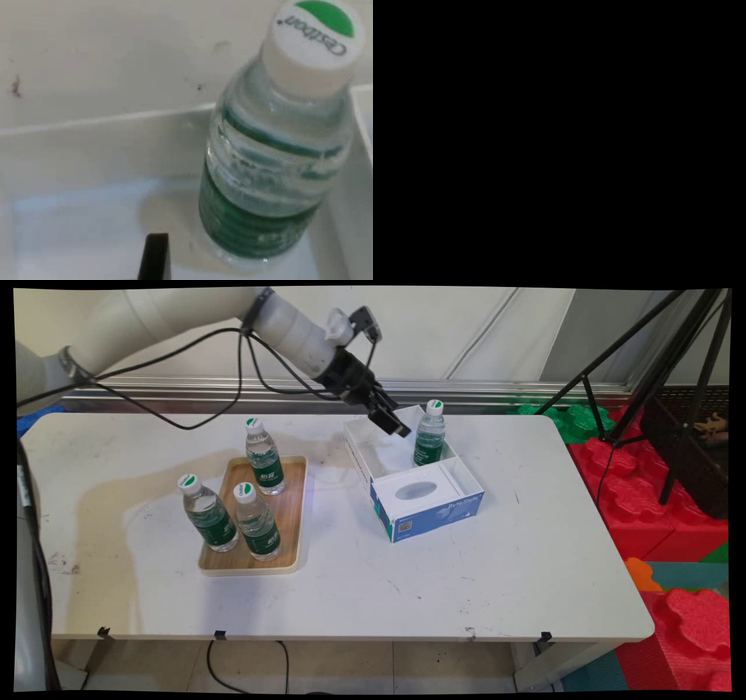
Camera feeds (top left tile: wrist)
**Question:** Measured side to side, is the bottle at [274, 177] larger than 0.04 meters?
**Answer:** Yes

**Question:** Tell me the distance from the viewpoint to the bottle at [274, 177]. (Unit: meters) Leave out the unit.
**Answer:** 0.242

